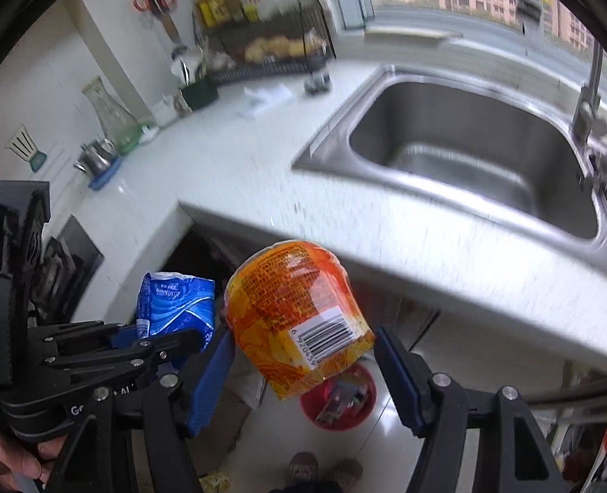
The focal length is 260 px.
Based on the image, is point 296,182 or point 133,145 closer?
point 296,182

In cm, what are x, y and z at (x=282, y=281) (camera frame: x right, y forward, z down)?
(-0.9, 10.3, 1.4)

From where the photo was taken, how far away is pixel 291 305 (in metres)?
0.098

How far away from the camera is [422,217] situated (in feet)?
0.688

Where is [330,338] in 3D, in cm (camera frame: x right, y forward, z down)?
(1.1, 9.3, 3.6)

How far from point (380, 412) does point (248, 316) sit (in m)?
0.885

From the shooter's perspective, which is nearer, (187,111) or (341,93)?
(341,93)

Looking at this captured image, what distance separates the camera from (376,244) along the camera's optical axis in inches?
8.23

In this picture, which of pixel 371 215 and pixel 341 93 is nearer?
pixel 371 215

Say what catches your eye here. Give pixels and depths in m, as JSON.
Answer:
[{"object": "white counter", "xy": [229, 164], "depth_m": 0.335}, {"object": "steel sink", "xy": [469, 148], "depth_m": 0.441}, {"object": "orange plastic bottle", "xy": [295, 309], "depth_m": 0.097}, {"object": "red bin", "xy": [339, 400], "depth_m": 0.693}]

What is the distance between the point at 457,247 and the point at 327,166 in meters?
0.166

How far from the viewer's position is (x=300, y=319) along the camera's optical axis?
0.313 ft

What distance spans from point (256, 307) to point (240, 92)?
1.949 feet

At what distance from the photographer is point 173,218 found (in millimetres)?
312

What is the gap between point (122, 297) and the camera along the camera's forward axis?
26.6 centimetres

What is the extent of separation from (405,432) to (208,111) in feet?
3.781

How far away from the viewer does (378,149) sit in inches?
15.47

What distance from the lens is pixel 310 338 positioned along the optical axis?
0.092 m
